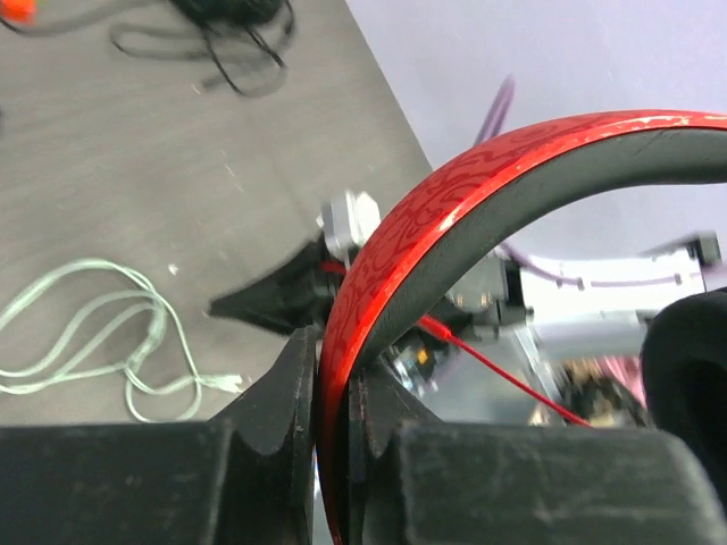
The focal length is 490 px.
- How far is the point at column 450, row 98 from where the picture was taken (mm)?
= 842
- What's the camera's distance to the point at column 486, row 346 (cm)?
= 88.5
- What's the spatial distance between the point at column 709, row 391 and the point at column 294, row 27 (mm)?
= 759
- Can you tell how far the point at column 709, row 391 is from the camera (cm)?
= 16.2
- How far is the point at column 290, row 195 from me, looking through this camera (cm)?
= 68.5
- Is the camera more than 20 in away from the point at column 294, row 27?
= Yes.
